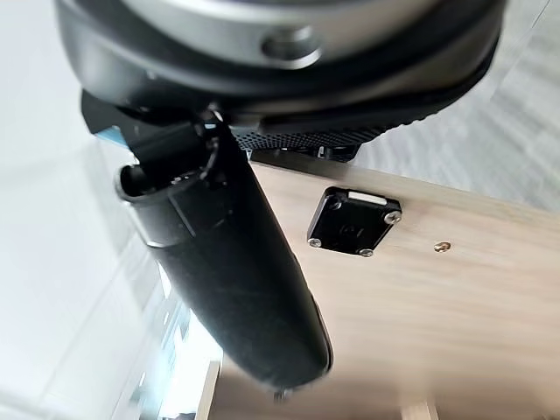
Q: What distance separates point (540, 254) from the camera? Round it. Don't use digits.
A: Six inches
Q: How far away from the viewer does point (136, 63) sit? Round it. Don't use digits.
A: Two inches
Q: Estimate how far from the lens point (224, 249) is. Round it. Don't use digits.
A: Three inches
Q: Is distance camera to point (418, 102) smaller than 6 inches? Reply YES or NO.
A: YES
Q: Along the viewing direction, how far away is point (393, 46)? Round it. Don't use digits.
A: Two inches
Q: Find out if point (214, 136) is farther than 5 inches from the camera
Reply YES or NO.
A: NO
